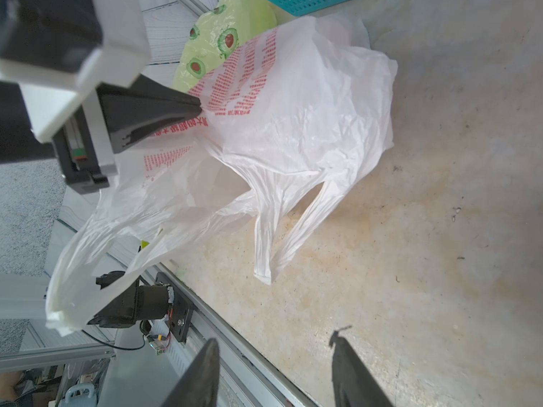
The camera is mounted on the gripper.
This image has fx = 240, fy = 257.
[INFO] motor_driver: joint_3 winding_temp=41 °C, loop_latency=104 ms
What up/down adjustment of the end effector, in its own frame, centers it on the bag at pixel (309,105)? Round it.
It's 0.07 meters up.

if the hand moves 0.04 meters straight ahead, does it still fall short of the bag at pixel (309,105)
Yes

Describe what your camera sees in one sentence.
A white and black robot gripper reaches in from the left at a white plastic bag with red printing on a worn beige surface, with a green patterned item behind it and other equipment at the lower left.

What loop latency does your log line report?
The log line reports a loop latency of 104 ms.

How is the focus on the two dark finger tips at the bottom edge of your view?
Somewhat soft and blurry.

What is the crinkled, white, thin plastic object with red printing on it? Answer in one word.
Bag

